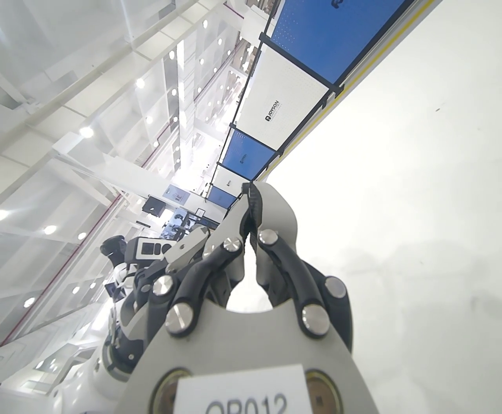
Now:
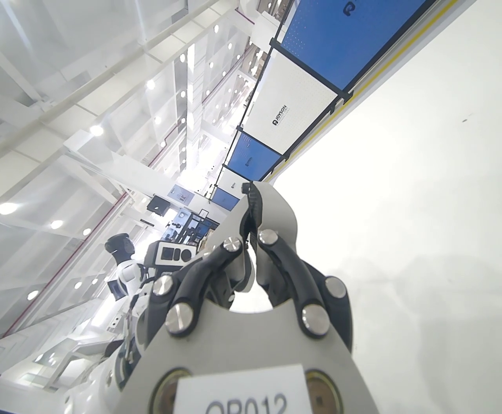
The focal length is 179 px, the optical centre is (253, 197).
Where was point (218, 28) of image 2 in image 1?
[207, 23]
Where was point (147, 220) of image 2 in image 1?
[143, 221]
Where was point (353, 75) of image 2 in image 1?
[344, 68]
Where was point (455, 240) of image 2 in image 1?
[434, 226]
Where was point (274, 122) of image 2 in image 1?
[267, 118]
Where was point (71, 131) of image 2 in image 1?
[59, 133]
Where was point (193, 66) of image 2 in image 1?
[183, 63]
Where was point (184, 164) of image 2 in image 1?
[178, 163]
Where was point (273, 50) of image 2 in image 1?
[263, 45]
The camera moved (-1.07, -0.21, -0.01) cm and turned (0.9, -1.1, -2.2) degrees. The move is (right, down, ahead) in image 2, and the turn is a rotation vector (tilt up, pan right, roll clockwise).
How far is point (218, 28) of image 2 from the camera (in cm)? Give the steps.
In image 1: (207, 23)
Lens distortion: small
Without the rotation = (207, 23) rotated by (-0.9, 1.1, 2.2) degrees = (218, 28)
Parallax in x = 218 - 218 = 0 px, too small to triangulate
Estimated depth ≈ 608.0 cm
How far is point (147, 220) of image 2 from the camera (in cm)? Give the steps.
In image 1: (143, 221)
Lens distortion: small
Without the rotation = (143, 221) rotated by (-0.9, 1.1, 2.2) degrees = (147, 219)
Parallax in y = 219 - 220 = -1 px, too small to triangulate
Estimated depth ≈ 591.5 cm
